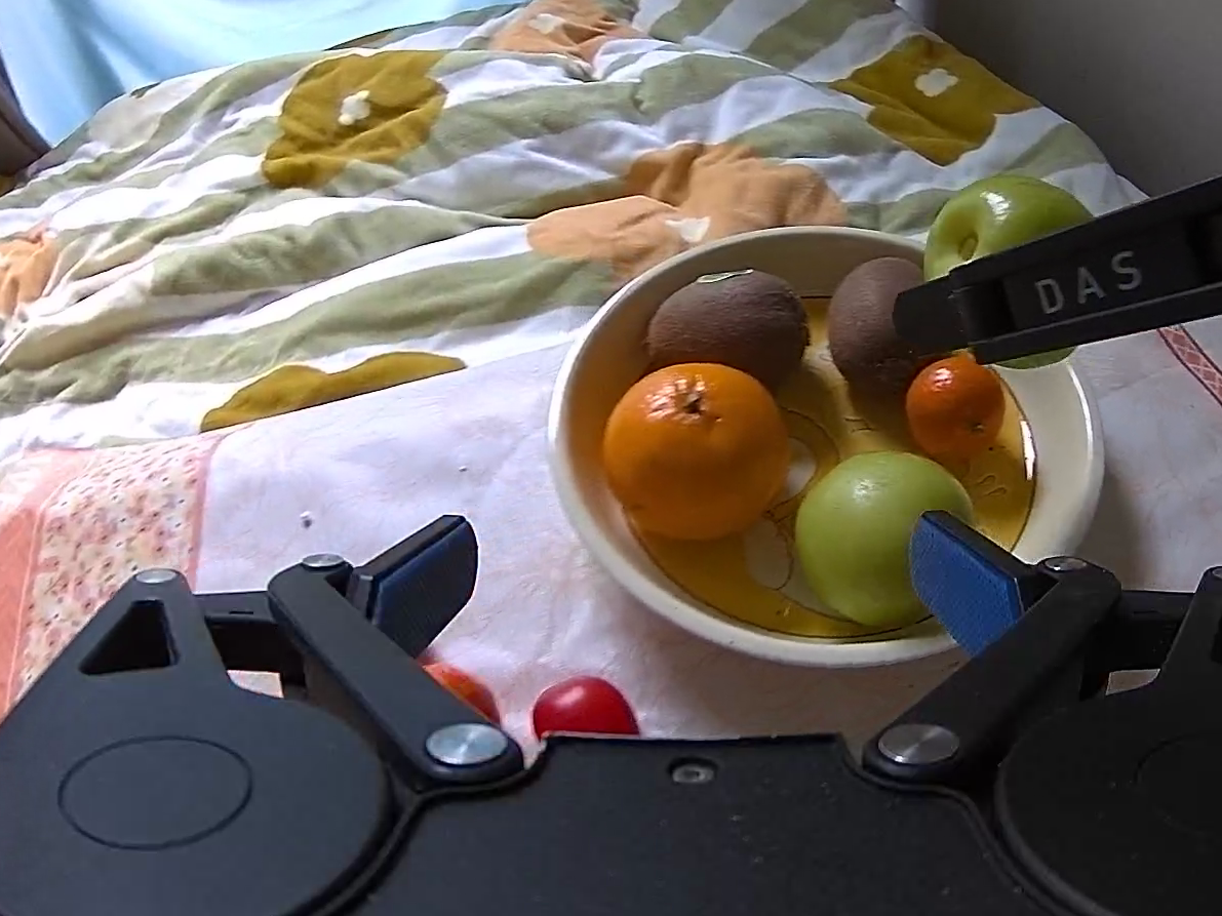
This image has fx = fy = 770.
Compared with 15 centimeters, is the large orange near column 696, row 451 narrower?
Yep

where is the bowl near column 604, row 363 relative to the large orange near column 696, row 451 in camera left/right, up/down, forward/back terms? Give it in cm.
Left by 3.5 centimeters; up by 2.6 centimeters; forward by 6.4 centimeters

